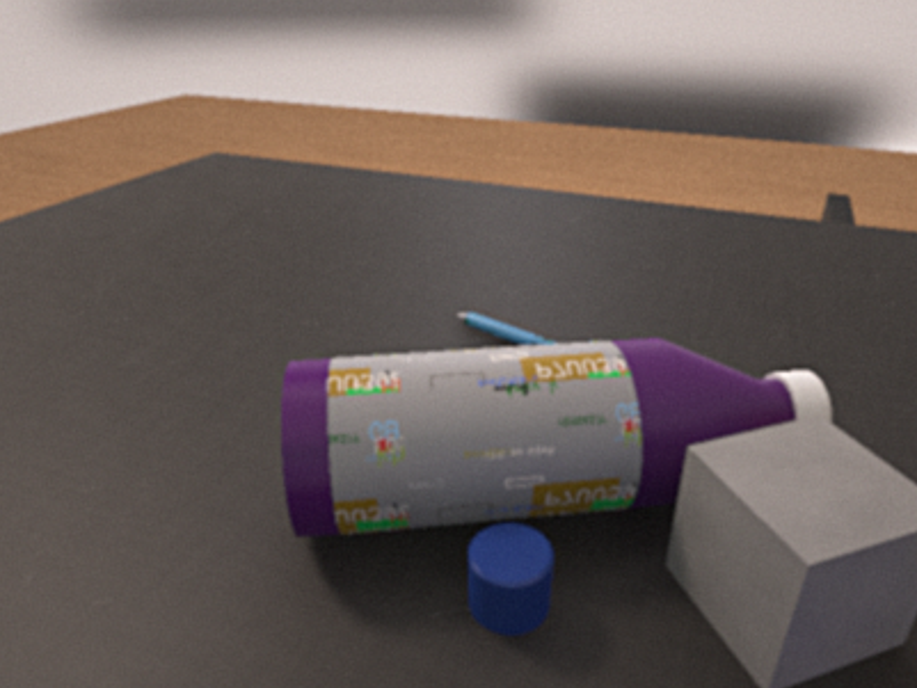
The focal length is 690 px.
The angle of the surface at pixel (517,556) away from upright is 90 degrees.
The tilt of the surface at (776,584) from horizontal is 90 degrees.
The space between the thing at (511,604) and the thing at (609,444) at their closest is 0.008 m.
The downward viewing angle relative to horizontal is 29 degrees.
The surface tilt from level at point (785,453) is 0 degrees.
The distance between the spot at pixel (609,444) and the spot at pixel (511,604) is 0.061 m.
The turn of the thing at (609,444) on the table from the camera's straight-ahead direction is 84 degrees.
